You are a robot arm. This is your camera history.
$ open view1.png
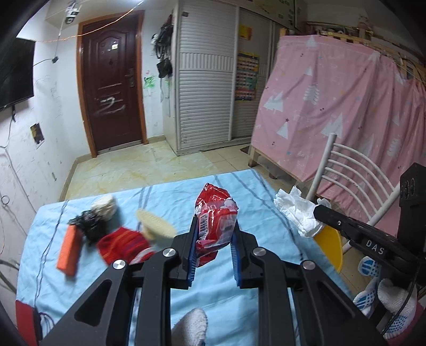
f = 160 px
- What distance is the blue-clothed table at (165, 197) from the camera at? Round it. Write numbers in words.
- one foot
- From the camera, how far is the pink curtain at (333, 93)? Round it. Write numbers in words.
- three feet
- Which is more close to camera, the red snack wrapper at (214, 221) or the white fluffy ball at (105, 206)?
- the red snack wrapper
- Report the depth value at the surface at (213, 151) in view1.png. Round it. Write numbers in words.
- seven feet
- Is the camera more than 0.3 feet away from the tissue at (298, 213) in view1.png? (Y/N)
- Y
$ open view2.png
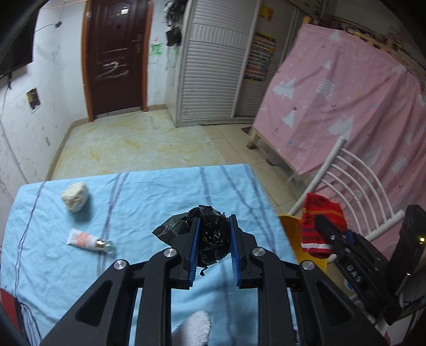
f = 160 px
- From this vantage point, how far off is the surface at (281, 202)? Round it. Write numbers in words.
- four feet
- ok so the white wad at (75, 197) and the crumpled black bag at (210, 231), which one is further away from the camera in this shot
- the white wad
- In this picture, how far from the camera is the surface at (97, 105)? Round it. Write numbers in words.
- five feet
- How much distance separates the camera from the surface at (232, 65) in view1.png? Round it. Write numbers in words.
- five feet
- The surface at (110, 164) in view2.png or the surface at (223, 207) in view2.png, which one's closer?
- the surface at (223, 207) in view2.png
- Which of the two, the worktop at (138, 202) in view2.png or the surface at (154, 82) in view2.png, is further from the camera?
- the surface at (154, 82) in view2.png
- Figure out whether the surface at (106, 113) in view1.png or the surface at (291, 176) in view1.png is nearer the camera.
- the surface at (291, 176) in view1.png
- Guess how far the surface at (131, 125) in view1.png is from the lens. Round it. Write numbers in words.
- seven feet
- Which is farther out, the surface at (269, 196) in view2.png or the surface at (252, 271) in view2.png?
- the surface at (269, 196) in view2.png
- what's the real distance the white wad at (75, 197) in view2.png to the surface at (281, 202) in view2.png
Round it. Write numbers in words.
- five feet
